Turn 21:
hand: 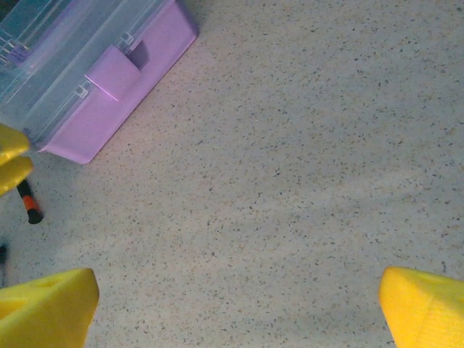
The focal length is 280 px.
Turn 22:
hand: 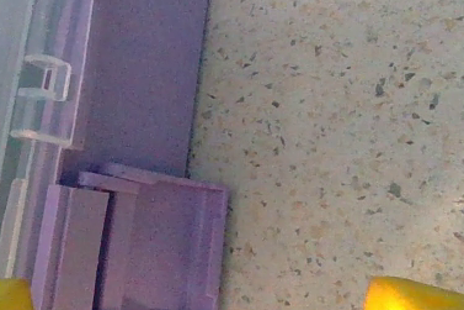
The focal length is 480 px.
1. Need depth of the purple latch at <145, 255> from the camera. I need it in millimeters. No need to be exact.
approximately 141 mm
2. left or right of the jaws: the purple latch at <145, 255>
left
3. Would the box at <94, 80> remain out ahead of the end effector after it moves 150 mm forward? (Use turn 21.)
yes
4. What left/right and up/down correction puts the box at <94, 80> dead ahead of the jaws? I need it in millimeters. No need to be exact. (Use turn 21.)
left 158 mm and up 30 mm
